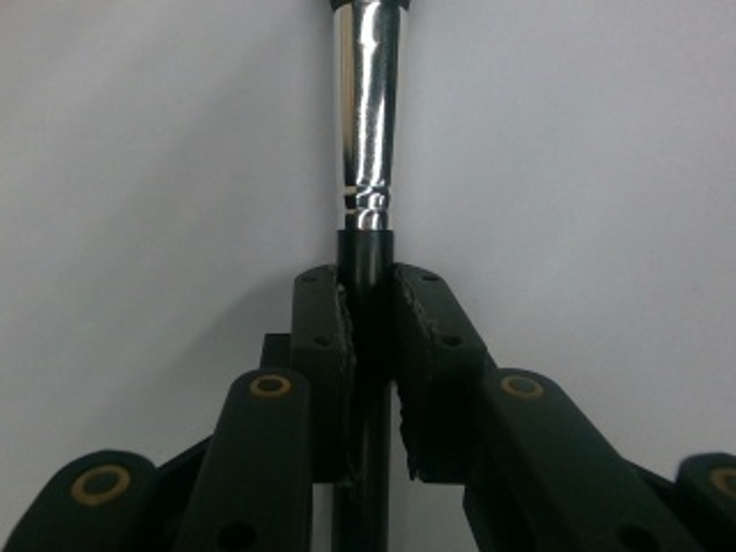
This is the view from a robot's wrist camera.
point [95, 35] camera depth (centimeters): 10.9
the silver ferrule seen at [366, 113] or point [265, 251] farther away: point [265, 251]
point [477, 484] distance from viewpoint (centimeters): 7.2
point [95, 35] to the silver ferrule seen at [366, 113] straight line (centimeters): 7.1
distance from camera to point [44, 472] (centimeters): 11.0
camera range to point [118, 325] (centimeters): 11.1
